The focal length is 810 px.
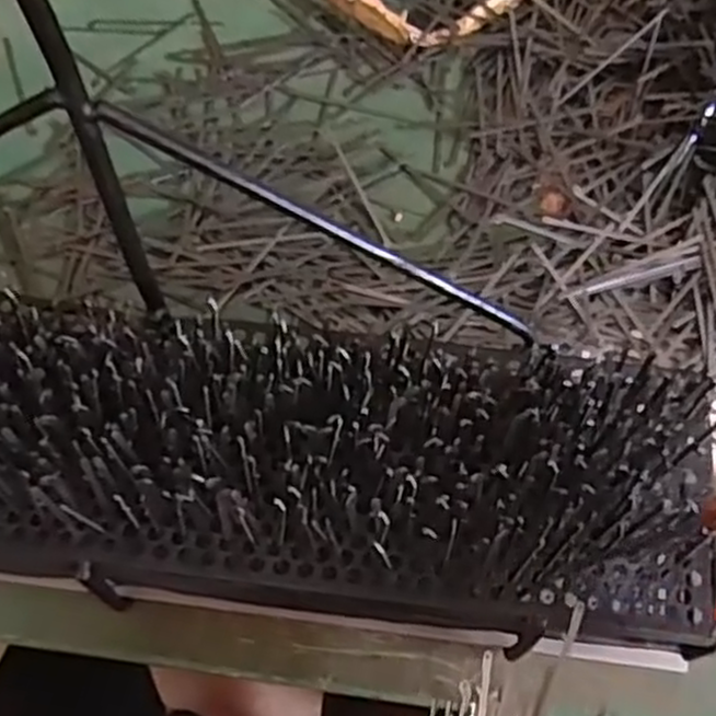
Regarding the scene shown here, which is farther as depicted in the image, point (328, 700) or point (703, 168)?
point (328, 700)

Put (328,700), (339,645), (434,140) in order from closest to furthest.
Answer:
(339,645)
(434,140)
(328,700)

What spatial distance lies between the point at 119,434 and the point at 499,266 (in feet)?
0.953

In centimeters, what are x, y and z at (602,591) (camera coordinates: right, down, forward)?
(12.2, 11.6, 39.2)

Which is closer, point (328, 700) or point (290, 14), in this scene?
point (290, 14)

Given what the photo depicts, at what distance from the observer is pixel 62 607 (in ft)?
1.569

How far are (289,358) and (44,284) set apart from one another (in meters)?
0.259

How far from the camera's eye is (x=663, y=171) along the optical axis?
57.8 centimetres

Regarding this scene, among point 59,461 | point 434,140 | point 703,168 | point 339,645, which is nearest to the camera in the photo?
point 59,461

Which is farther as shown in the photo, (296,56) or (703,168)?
(296,56)

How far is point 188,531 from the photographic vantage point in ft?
1.334

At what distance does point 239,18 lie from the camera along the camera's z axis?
70.3 cm

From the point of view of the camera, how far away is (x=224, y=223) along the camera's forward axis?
59.3cm

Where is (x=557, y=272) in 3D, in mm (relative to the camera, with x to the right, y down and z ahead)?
(138, -59, 552)

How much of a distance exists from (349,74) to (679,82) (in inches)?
10.33

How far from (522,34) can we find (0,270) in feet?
1.439

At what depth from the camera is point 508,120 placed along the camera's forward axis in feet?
2.050

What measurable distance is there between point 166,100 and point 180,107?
0.014 m

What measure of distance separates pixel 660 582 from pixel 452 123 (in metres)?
0.396

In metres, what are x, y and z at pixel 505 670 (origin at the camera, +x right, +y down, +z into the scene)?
(0.081, 0.171, 0.436)

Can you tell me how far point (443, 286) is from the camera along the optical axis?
1.338 ft

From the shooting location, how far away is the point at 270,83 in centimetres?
66.7

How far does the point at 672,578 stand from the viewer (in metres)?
0.388
